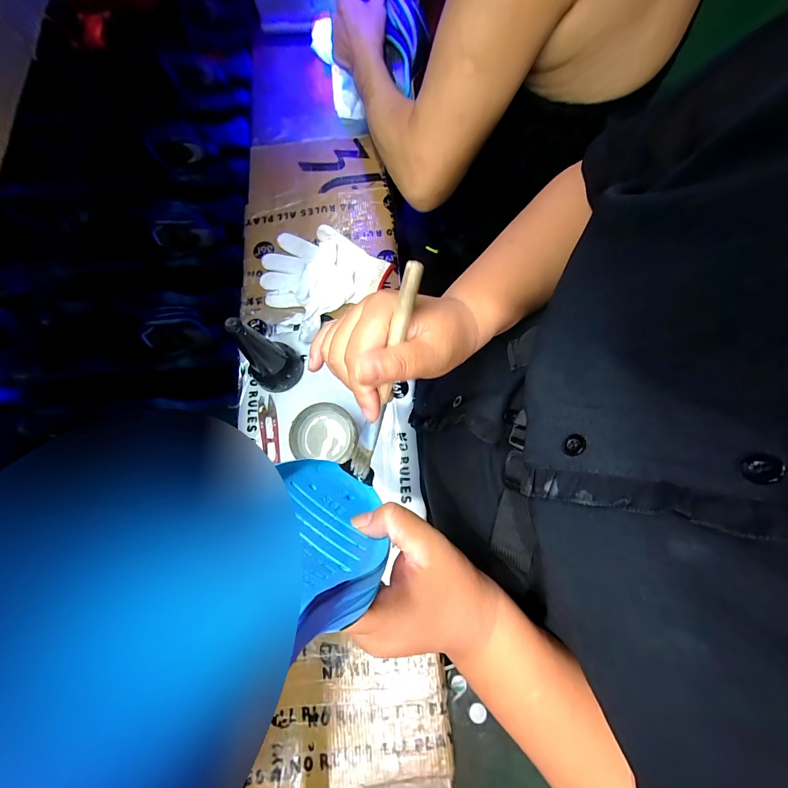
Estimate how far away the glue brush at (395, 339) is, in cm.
22.6
